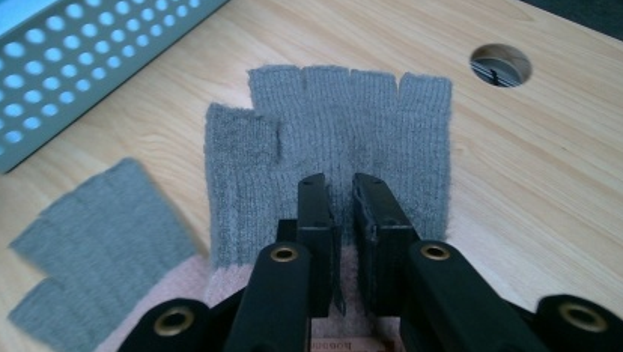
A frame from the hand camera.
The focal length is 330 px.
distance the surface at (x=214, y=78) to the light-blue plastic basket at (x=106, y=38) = 3 in.
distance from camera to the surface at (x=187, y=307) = 2 in.
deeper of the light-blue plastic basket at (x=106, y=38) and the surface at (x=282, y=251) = The light-blue plastic basket at (x=106, y=38).
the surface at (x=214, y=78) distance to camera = 11 in.
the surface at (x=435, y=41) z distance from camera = 12 in.
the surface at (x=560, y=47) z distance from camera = 11 in.
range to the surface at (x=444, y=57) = 11 in.
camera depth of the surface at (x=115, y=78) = 11 in.
